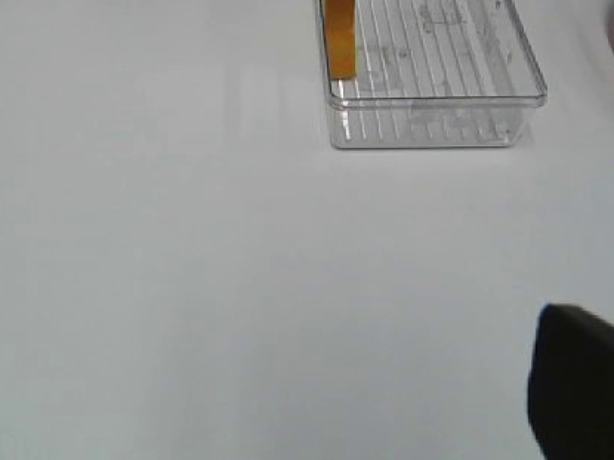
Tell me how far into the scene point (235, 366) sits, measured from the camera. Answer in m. Its depth is about 0.384m.
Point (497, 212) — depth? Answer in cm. That's 45.3cm.
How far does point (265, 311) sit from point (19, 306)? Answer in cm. It's about 13.5cm.
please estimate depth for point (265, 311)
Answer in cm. 40.4cm from the camera.
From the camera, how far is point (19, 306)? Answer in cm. Its depth is about 39.7cm.
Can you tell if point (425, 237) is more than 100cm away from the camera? no
